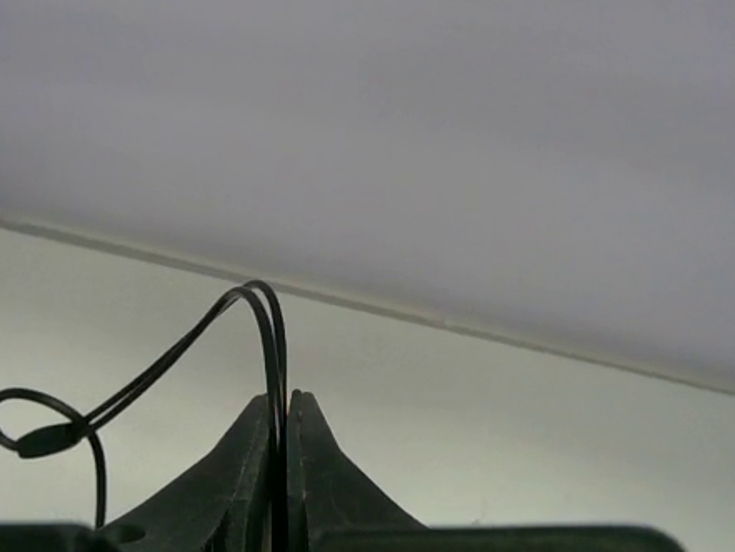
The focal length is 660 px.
Where along the depth axis is the spot at pixel <584, 312>, counting from the camera?
1. 1.14 m
2. 3.58 m
3. 2.02 m
4. 0.65 m
4.
Could you figure out which of the spot at pixel <132, 274> and the spot at pixel <322, 114> is farther away?
1. the spot at pixel <322, 114>
2. the spot at pixel <132, 274>
2.
please estimate depth for the spot at pixel <500, 39>
1. 0.48 m
2. 1.24 m
3. 0.77 m
1.
I'd like to know which is nearer the camera: the spot at pixel <517, 214> or the spot at pixel <600, 125>.
1. the spot at pixel <517, 214>
2. the spot at pixel <600, 125>
2.
Estimate the camera's range to the spot at pixel <357, 354>.
1. 0.25 m
2. 1.09 m
3. 0.41 m
4. 0.67 m
4.
How far apart, point to point, are the spot at pixel <600, 125> and the spot at pixel <322, 114>?
1. 0.13 m
2. 0.22 m
2.
